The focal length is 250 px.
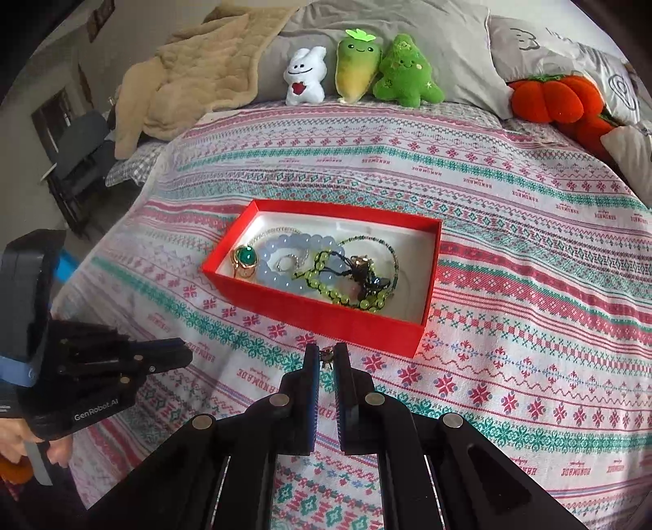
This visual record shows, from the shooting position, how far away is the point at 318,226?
8.49 inches

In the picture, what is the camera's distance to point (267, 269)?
0.194 metres

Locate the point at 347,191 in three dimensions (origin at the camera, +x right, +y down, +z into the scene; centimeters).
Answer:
(2.3, -10.8, 27.0)

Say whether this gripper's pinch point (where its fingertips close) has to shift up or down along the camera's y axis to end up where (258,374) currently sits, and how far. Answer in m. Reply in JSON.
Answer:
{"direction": "down", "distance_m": 0.033}

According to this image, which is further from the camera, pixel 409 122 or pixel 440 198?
pixel 409 122

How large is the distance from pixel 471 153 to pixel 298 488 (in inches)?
16.69

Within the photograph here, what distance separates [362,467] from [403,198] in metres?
0.263

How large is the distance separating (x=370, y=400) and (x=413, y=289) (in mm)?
105

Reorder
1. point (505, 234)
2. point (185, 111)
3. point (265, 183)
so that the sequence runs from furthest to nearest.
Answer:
point (185, 111) > point (265, 183) > point (505, 234)

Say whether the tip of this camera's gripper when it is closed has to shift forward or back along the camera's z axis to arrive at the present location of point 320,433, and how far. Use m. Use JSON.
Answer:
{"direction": "forward", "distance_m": 0.024}

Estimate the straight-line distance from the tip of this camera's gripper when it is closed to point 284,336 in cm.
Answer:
8.5

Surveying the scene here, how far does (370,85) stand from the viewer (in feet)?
1.518

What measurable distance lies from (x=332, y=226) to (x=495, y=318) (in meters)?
0.159

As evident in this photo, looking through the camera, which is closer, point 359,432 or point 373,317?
point 359,432

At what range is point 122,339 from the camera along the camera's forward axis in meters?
0.151

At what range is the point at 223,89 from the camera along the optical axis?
587 mm

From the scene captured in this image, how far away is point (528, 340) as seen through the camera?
0.154m

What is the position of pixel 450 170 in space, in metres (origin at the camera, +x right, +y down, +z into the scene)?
(0.166, -0.156, 0.282)

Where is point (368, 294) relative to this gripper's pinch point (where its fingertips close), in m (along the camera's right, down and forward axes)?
(0.027, -0.031, 0.037)

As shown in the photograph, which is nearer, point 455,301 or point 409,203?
point 455,301

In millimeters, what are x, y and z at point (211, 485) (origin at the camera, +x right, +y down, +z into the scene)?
(-33, 56, 49)

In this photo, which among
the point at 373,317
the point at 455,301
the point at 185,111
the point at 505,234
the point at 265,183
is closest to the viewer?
the point at 373,317

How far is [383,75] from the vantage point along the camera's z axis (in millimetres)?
425

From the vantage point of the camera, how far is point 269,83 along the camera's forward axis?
0.555 metres

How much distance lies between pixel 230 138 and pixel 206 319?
0.425m

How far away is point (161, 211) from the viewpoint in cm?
35.3

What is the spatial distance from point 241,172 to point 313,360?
338 mm
